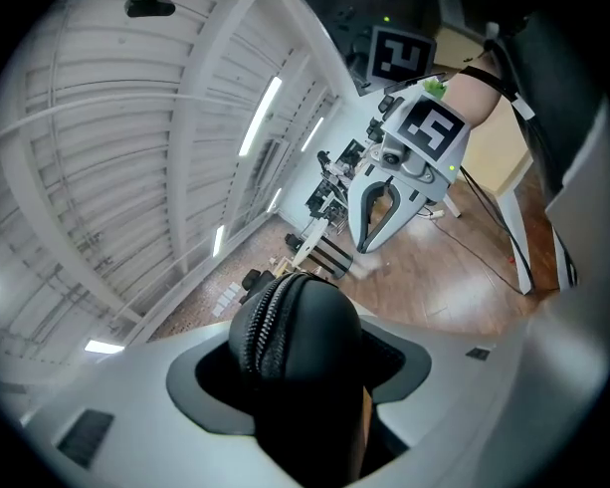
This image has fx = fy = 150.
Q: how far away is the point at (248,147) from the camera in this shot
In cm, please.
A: about 178.7cm
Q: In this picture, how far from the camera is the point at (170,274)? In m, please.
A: about 2.781m
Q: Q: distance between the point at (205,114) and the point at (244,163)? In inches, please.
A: about 61.3in
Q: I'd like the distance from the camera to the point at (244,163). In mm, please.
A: about 2853mm
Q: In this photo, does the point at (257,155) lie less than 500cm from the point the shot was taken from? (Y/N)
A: Y
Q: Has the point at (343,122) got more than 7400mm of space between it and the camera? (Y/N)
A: N
